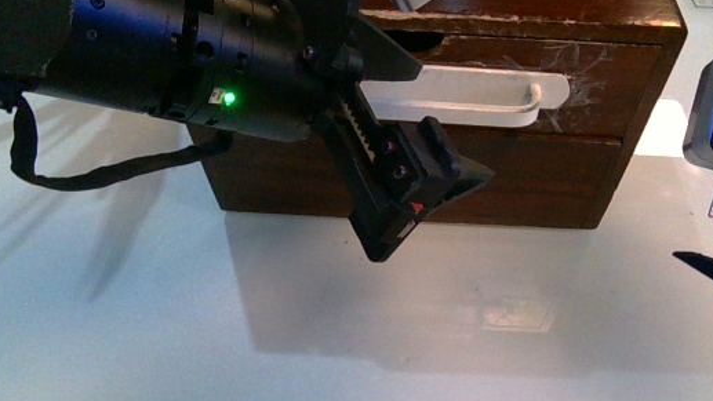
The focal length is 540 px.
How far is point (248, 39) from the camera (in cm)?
19.1
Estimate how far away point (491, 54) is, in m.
0.365
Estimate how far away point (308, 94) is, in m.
0.212
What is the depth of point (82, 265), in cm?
49.5
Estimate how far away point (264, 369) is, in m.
0.441
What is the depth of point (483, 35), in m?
0.358
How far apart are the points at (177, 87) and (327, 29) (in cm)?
5.7
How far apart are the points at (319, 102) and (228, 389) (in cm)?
30.4
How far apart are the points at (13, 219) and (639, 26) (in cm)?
56.5
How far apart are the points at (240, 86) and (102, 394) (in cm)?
32.7
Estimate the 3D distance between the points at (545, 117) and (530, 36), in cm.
7.1
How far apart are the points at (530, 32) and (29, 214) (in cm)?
48.3
